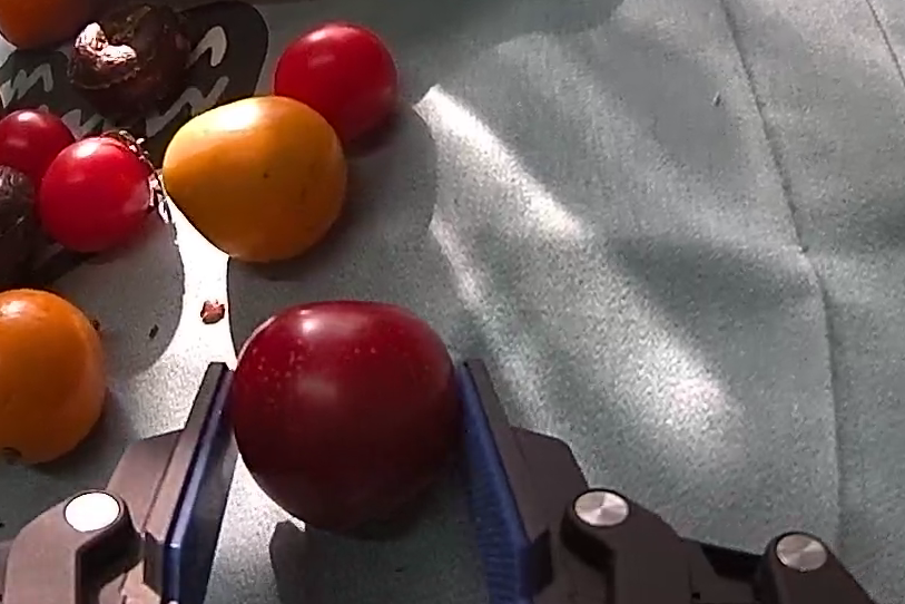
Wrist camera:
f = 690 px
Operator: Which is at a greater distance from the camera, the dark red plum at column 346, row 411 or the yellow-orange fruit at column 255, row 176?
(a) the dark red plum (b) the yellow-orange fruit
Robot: b
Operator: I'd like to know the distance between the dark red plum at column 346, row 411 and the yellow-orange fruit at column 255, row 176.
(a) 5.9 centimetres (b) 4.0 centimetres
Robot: a
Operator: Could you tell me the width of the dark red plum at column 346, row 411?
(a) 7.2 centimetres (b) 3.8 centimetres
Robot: b
